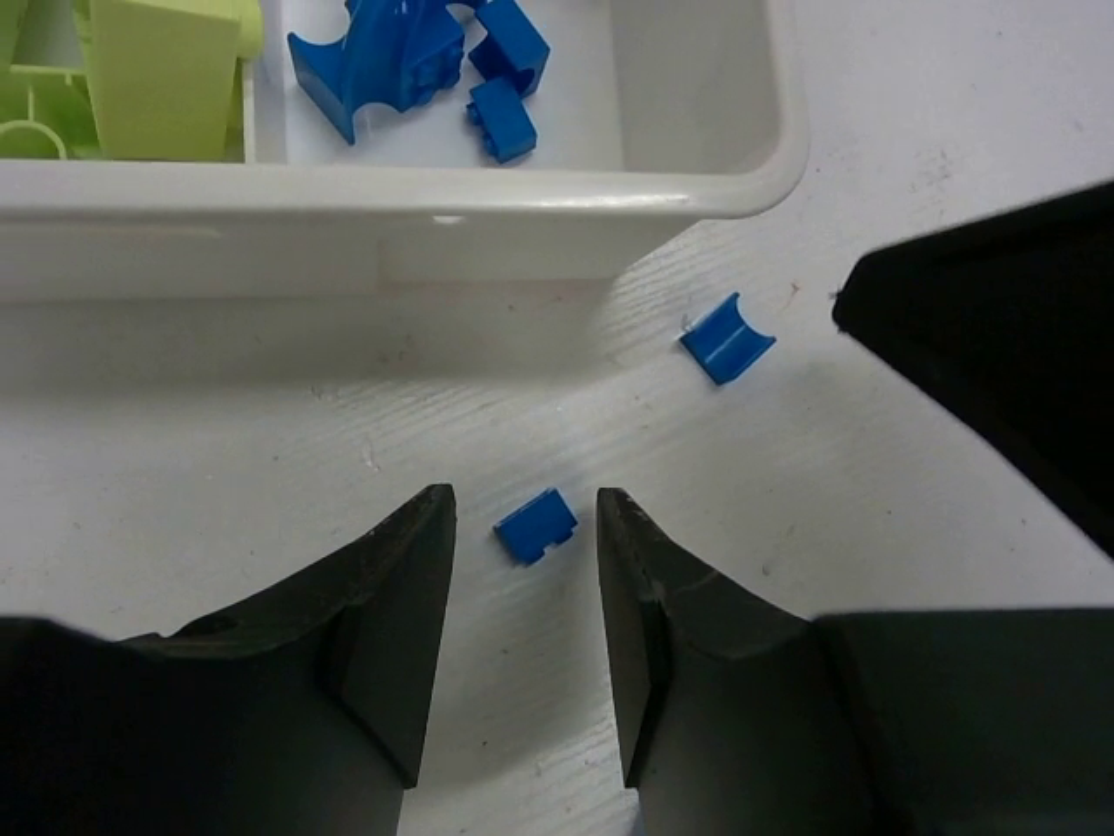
| depth of the small blue brick near (543, 523) | 15.3 cm. |
| longest extent of the small blue brick near (543, 523) | 1.7 cm. |
| the small blue brick near (543, 523) est. width | 1.1 cm. |
